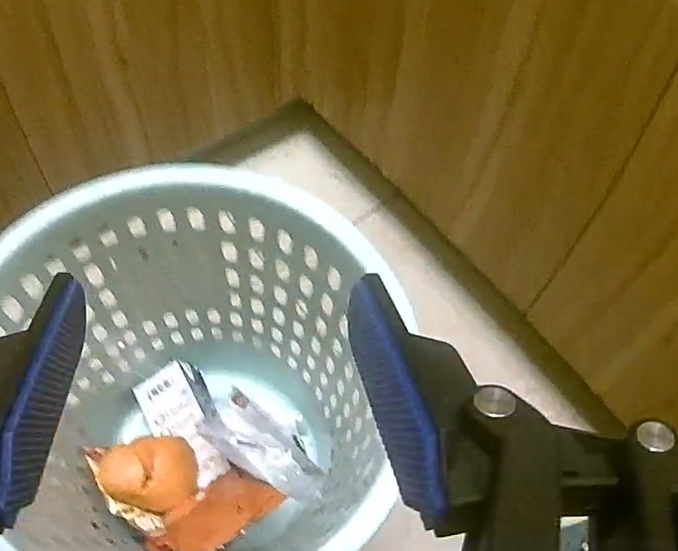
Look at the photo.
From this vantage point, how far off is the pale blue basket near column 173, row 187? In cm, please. In camera coordinates, the pale blue basket near column 173, row 187 has a depth of 34.7 cm.
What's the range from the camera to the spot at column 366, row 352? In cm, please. The spot at column 366, row 352 is at a depth of 11.1 cm.
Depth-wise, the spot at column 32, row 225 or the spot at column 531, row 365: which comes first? Between the spot at column 32, row 225 and the spot at column 531, row 365, the one that comes first in depth is the spot at column 32, row 225.
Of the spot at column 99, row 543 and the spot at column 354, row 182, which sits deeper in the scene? Checking the spot at column 99, row 543 against the spot at column 354, row 182, the farther from the camera turns out to be the spot at column 354, row 182.
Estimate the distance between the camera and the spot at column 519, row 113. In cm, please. The distance between the lens and the spot at column 519, row 113 is 59.3 cm.
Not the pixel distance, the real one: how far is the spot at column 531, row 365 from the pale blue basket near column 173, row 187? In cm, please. The 3D distance between the spot at column 531, row 365 and the pale blue basket near column 173, row 187 comes to 64.5 cm.
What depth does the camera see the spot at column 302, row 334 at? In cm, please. Seen from the camera, the spot at column 302, row 334 lies at a depth of 43.4 cm.
